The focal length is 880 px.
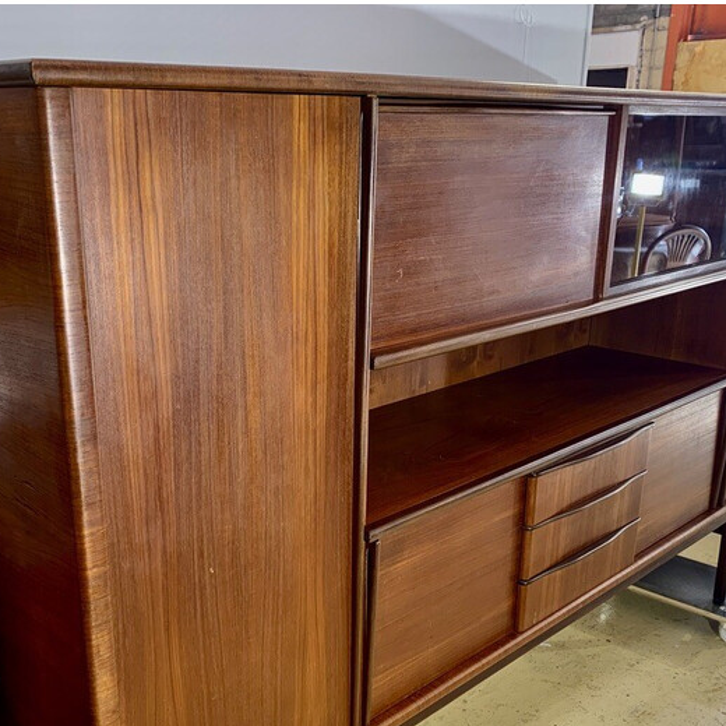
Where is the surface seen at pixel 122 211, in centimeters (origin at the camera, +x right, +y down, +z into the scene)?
(-22, -14, 82)

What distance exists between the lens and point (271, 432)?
1000 millimetres

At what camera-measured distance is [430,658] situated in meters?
1.34

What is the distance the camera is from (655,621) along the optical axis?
2.30 metres

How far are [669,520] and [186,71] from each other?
148 cm

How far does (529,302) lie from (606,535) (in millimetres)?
583

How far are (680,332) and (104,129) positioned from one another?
1597 millimetres

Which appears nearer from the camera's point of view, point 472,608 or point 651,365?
point 472,608

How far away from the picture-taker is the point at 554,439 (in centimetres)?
154

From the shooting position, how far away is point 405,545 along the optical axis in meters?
1.23

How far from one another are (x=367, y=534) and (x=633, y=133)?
787 millimetres

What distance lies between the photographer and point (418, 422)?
1.63m

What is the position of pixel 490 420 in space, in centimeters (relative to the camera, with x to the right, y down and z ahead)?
(24, 11, 163)

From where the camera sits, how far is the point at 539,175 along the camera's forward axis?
1.28 metres

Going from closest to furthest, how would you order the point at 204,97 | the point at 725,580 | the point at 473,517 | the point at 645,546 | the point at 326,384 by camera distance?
the point at 204,97, the point at 326,384, the point at 473,517, the point at 645,546, the point at 725,580

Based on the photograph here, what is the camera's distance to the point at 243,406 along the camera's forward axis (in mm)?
964

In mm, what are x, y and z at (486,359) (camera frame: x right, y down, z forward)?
(272, -7, 1950)

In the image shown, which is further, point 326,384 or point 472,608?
point 472,608

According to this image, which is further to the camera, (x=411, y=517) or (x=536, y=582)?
(x=536, y=582)

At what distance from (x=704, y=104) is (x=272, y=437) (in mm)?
1030

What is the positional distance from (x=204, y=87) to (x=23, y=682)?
732 millimetres

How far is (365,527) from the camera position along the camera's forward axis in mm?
1158

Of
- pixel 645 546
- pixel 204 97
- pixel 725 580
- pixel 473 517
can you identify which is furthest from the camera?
pixel 725 580
